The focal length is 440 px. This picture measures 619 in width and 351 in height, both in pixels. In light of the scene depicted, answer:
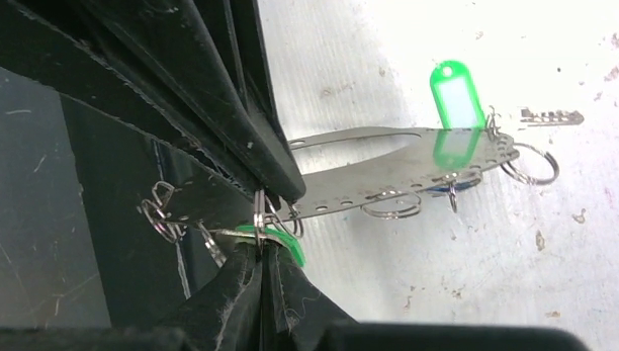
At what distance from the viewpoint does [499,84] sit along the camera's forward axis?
0.263 meters

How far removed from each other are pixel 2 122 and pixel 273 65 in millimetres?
229

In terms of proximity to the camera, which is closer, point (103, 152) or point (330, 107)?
point (330, 107)

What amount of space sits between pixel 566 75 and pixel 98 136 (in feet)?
0.995

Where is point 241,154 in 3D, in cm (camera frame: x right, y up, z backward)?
(-2.0, 0.6, -12.9)

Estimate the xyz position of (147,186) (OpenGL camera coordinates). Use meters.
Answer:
(-0.117, -0.008, -0.306)

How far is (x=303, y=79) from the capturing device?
0.937 feet

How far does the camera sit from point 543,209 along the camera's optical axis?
0.257m

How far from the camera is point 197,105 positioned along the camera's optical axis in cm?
11.6

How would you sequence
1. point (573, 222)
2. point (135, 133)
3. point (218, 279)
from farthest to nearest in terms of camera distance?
point (135, 133), point (573, 222), point (218, 279)

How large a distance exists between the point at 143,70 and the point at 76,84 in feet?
0.055

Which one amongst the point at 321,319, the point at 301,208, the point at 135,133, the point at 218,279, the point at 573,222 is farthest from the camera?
the point at 135,133

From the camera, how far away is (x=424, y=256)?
27.0 cm

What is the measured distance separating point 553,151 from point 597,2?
0.082 m

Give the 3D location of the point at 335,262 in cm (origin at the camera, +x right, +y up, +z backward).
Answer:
(1.6, -5.6, -28.1)

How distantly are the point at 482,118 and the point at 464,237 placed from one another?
0.069 meters

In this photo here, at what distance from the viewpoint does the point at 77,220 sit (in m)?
0.318

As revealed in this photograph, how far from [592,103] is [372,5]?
0.440 ft

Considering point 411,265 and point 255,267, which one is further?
point 411,265

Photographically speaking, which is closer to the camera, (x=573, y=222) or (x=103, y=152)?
(x=573, y=222)

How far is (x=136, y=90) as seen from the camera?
0.111 metres

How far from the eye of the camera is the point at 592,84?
0.253 meters

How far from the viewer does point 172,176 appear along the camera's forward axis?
0.302 m
